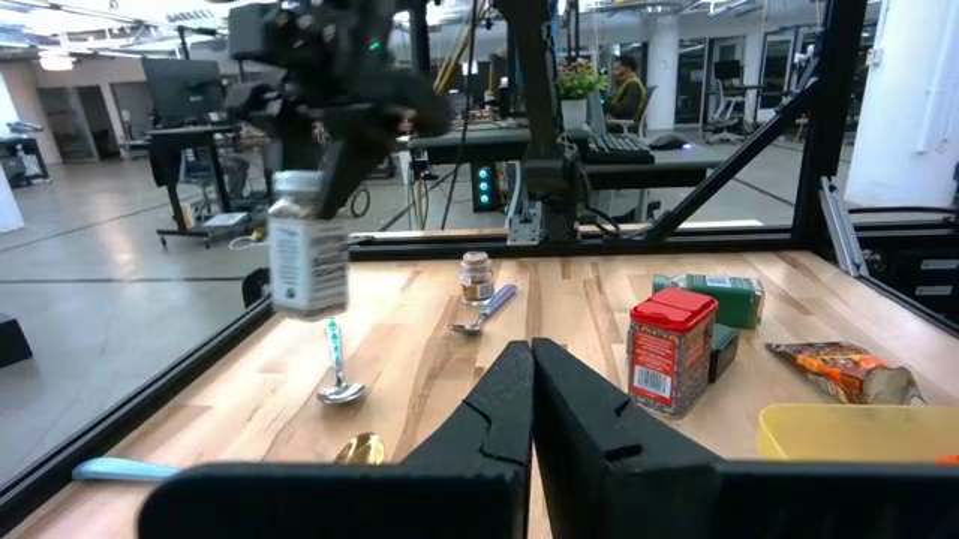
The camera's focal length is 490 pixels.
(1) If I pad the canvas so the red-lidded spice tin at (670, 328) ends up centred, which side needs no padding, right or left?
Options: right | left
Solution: left
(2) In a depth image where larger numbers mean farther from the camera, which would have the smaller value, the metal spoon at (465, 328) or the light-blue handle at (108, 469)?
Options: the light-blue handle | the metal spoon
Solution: the light-blue handle
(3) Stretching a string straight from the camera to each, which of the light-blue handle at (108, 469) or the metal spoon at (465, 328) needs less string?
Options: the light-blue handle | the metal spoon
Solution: the light-blue handle
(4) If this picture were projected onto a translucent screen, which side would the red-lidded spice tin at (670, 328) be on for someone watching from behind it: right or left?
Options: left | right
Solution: left
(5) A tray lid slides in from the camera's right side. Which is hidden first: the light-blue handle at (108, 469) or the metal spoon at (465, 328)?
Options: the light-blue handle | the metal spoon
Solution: the metal spoon
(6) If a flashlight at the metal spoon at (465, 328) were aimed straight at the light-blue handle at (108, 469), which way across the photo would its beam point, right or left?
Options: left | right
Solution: left
